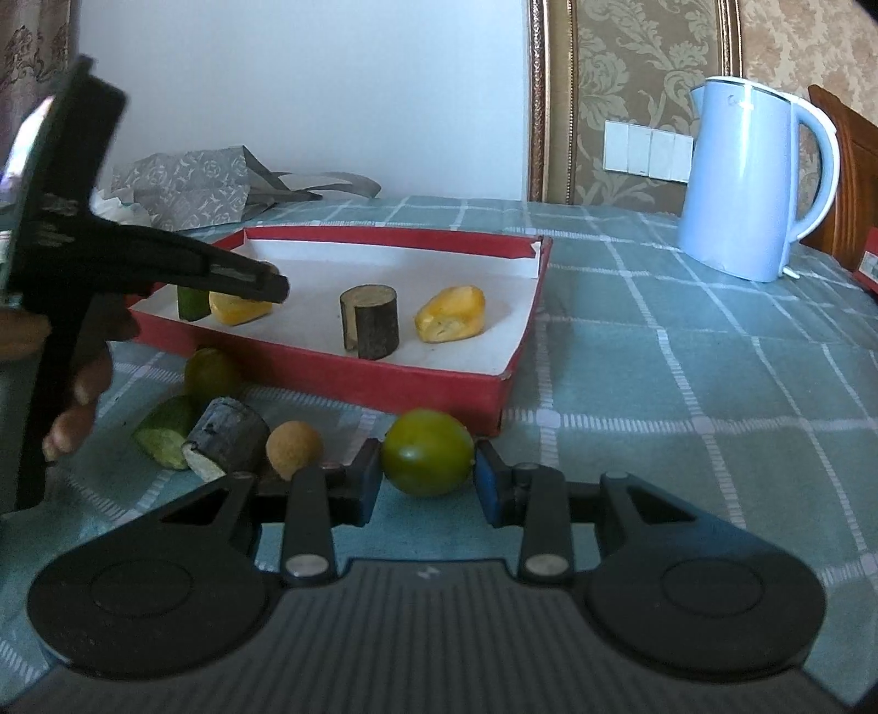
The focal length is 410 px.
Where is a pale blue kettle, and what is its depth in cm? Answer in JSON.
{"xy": [739, 224], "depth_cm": 34.7}
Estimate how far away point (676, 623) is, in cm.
3.8
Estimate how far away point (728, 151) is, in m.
0.331
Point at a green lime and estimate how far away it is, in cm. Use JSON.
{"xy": [428, 452], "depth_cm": 12.8}
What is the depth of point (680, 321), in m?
0.282
